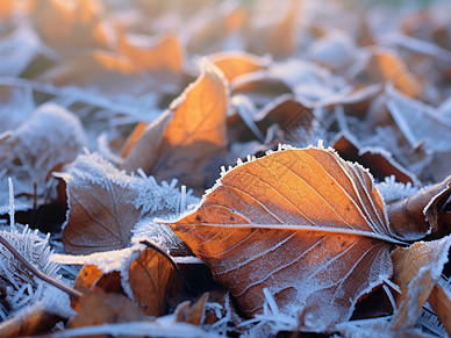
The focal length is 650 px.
measured depth of the leaf stem @ (171, 263) = 18.5 centimetres
